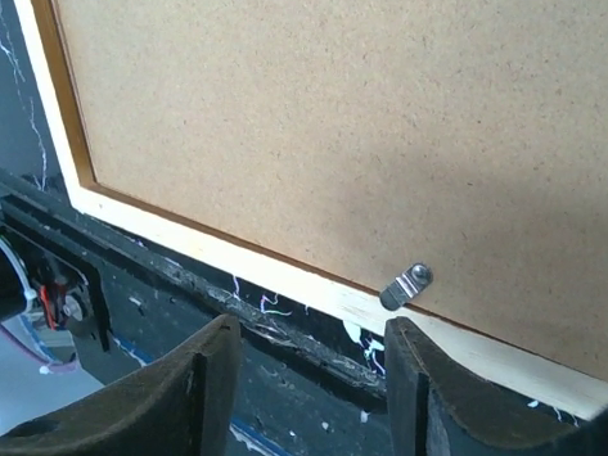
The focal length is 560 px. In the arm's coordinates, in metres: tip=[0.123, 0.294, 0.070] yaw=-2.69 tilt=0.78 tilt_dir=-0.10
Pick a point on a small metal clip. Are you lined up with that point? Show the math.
Small metal clip: at (414, 280)
Going straight down, the gripper lands at: (389, 274)
Gap right in the image ≈ 0.010 m
Gap up in the image ≈ 0.002 m
Image right, in the arm's axes = (cos(yaw), sin(yaw)) = (cos(-2.69), sin(-2.69)) = (-0.900, -0.436)
Image up, in the arm's axes = (-sin(yaw), cos(yaw)) = (0.436, -0.900)
Move = gap right · image right + gap up · image up = 0.010 · (-0.900, -0.436) + 0.002 · (0.436, -0.900) = (-0.008, -0.006) m
New position = tip + move = (0.123, 0.294) + (-0.008, -0.006) = (0.115, 0.288) m
Length of the move = √((-0.008)² + (-0.006)²) = 0.010 m
Lined up (within 0.02 m)? 0.010 < 0.02, so yes
